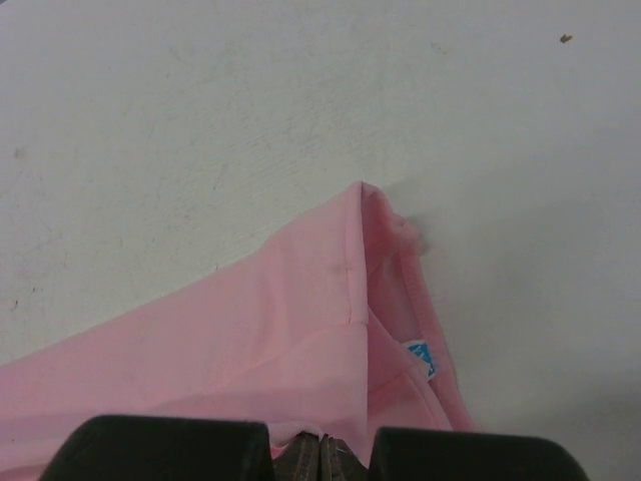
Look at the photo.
How far is it from pixel x=243, y=102 over to the tiny blue tag at x=421, y=357, in cm? 20.5 cm
Estimate how far from the lens the tiny blue tag at x=421, y=357 is. I need it in cm. 22.2 cm
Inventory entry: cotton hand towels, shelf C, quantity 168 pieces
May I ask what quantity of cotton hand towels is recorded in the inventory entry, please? The entry records 168 pieces.
Depth check: which is nearer the camera, pixel x=526, y=284 or pixel x=130, y=184? pixel x=526, y=284
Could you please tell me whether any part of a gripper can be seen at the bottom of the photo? Yes, two dark gripper fingers can be seen along the bottom edge.
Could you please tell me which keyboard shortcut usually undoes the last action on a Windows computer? Ctrl + Z
Report the point-to-point distance between pixel x=514, y=243 and pixel x=398, y=130. I need it in cm. 9.5 cm
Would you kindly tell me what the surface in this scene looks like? It is a plain, pale whitish-grey surface with a few small marks on it.
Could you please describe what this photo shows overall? A piece of pink fabric lies folded on a pale surface, with a small blue and white label visible in one of its folds. Two dark gripper fingers reach in from the bottom edge of the photo. The surface around the fabric is mostly bare, with a few small marks and specks.
